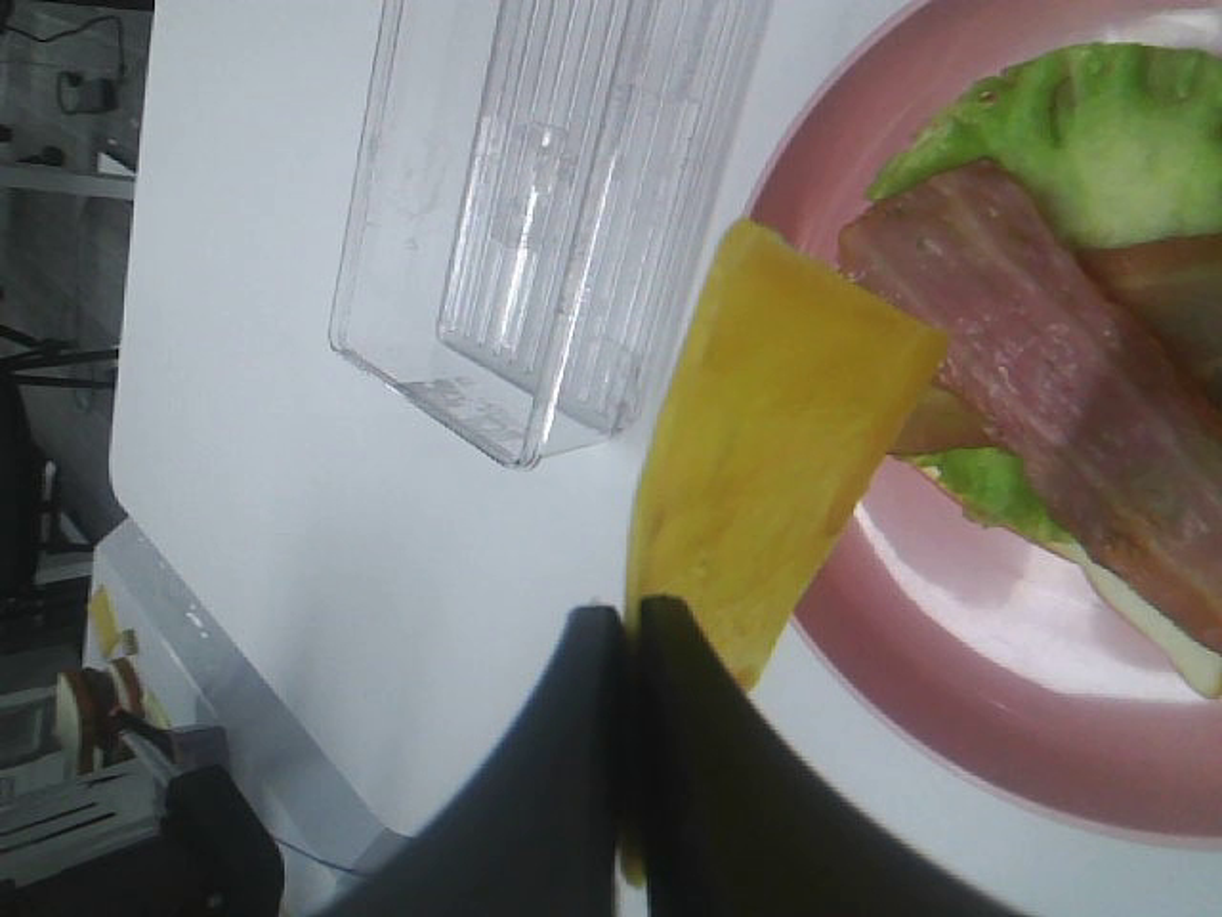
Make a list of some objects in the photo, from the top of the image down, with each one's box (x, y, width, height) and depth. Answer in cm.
- pink plate: [754, 0, 468, 841]; 25.8 cm
- clear plastic container: [330, 0, 439, 468]; 38.5 cm
- green lettuce leaf: [869, 44, 353, 204]; 21.5 cm
- bacon slice: [840, 162, 382, 489]; 21.3 cm
- green lettuce leaf: [909, 447, 166, 97]; 23.7 cm

